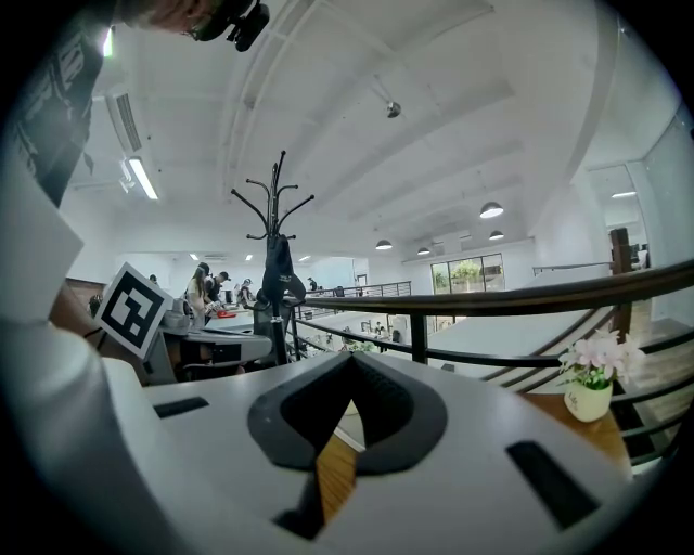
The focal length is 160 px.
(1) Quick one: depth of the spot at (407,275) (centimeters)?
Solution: Its depth is about 573 cm.
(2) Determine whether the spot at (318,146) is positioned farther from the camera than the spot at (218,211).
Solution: No
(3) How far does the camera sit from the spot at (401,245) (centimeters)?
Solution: Estimated at 587 cm.
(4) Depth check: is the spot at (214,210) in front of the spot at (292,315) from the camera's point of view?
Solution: No
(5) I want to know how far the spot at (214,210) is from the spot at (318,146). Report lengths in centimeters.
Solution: Approximately 295 cm.
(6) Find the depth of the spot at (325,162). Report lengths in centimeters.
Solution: 293 cm or so.
